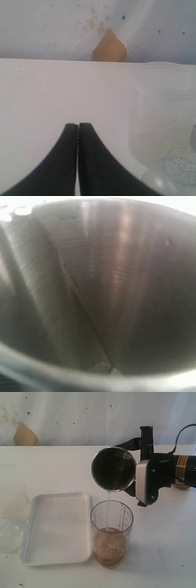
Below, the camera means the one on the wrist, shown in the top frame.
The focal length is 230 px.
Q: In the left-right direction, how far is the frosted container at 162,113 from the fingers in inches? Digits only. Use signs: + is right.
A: 5
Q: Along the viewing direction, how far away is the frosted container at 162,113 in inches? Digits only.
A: 12
